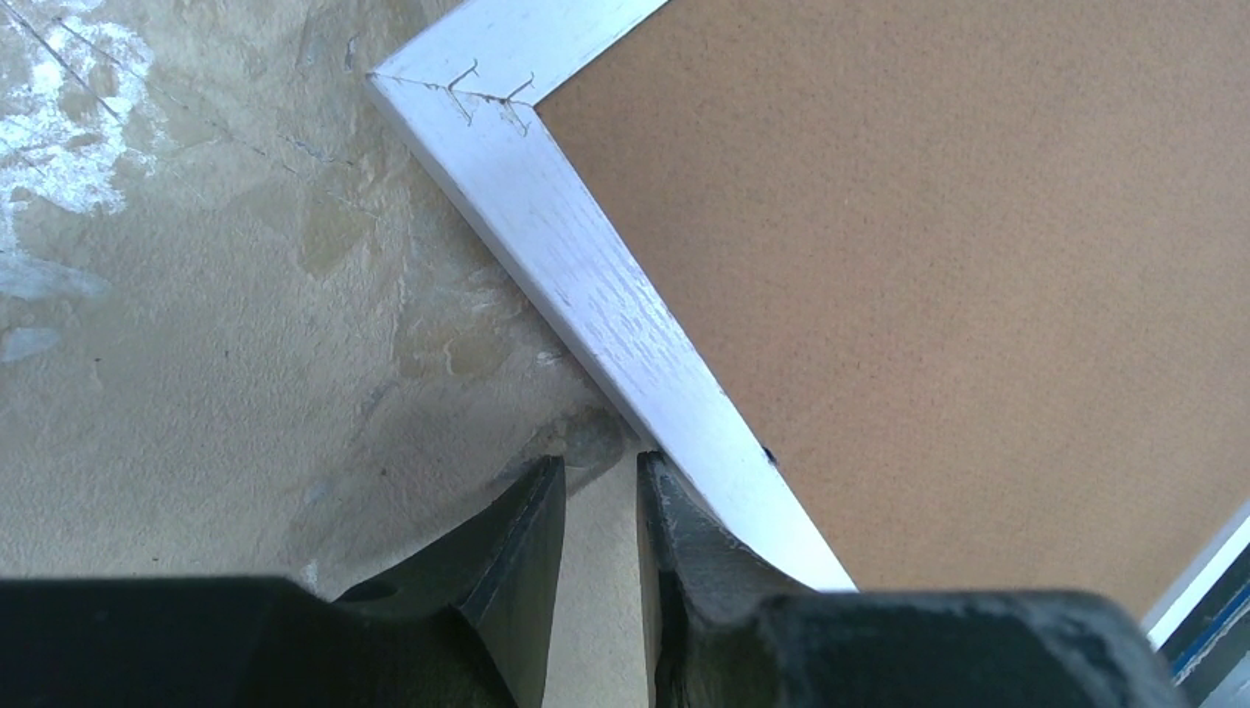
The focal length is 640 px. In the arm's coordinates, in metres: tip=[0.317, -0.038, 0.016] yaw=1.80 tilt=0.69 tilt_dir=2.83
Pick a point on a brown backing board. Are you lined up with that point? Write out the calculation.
Brown backing board: pixel (922, 188)
Going straight down, the gripper lands at: (590, 454)
Error right in the picture ≈ 0.081 m
Error up in the picture ≈ 0.064 m
Picture right, in the arm's axes = (cos(yaw), sin(yaw)) = (cos(1.80), sin(1.80)) = (-0.227, 0.974)
Picture up, in the arm's axes = (-sin(yaw), cos(yaw)) = (-0.974, -0.227)
Move = error right * picture right + error up * picture up = 0.081 * (-0.227, 0.974) + 0.064 * (-0.974, -0.227) = (-0.081, 0.064) m
Goal = tip + move = (0.317, -0.038) + (-0.081, 0.064) = (0.236, 0.026) m
Length of the move = sqrt((-0.081)^2 + 0.064^2) = 0.103 m
Lined up (within 0.02 m)? 0.103 >= 0.02, so no
